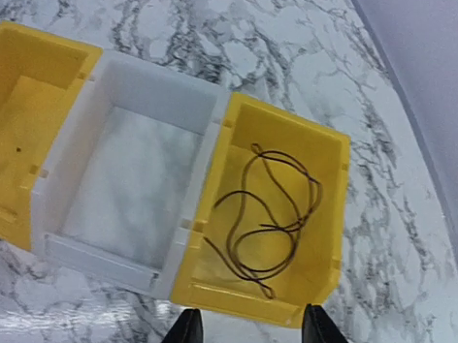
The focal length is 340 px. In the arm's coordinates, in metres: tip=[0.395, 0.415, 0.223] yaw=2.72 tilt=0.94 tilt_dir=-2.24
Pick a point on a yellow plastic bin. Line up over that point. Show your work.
Yellow plastic bin: pixel (205, 284)
Where the gripper would land: (177, 309)
Error right in the image ≈ 0.016 m
Error up in the image ≈ 0.021 m
Image right, in the arm's axes = (cos(yaw), sin(yaw)) = (cos(2.72), sin(2.72)) = (-0.912, 0.409)
Image up, in the arm's axes = (-sin(yaw), cos(yaw)) = (-0.409, -0.912)
Move = error right × image right + error up × image up = 0.016 × (-0.912, 0.409) + 0.021 × (-0.409, -0.912) = (-0.023, -0.013) m
New position = tip + move = (0.395, 0.415) + (-0.023, -0.013) = (0.372, 0.402) m
Distance to move = √((-0.023)² + (-0.013)²) = 0.026 m
Lined up before the move (within 0.02 m)? 0.026 ≥ 0.02, so no
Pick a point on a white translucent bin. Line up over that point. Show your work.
White translucent bin: pixel (116, 192)
Where the gripper would land: (177, 309)
Error right in the image ≈ -0.063 m
Error up in the image ≈ 0.103 m
Image right, in the arm's axes = (cos(yaw), sin(yaw)) = (cos(2.72), sin(2.72)) = (-0.912, 0.409)
Image up, in the arm's axes = (-sin(yaw), cos(yaw)) = (-0.409, -0.912)
Move = error right × image right + error up × image up = -0.063 × (-0.912, 0.409) + 0.103 × (-0.409, -0.912) = (0.015, -0.120) m
New position = tip + move = (0.395, 0.415) + (0.015, -0.120) = (0.410, 0.295) m
Distance to move = √(0.015² + (-0.120)²) = 0.121 m
Lined up before the move (within 0.02 m)? 0.121 ≥ 0.02, so no
